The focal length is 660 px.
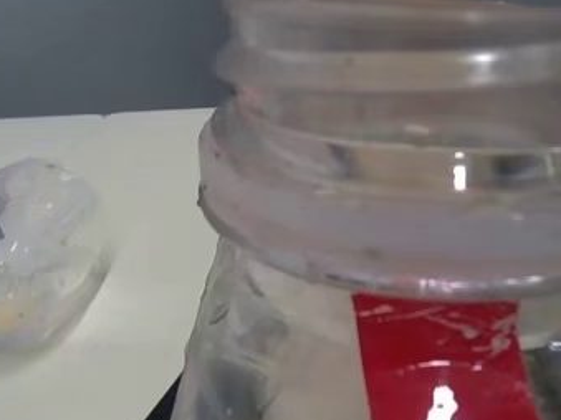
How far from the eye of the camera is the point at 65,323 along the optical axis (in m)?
0.322

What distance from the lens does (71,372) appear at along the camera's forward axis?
0.288 metres

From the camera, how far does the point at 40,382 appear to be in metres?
0.283

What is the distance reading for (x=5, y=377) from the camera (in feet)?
0.949

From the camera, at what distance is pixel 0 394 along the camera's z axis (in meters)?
0.279

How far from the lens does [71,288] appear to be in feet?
1.081

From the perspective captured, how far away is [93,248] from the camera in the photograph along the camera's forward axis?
388 mm

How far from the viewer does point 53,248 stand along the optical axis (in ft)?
1.037

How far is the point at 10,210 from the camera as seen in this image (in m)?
0.309
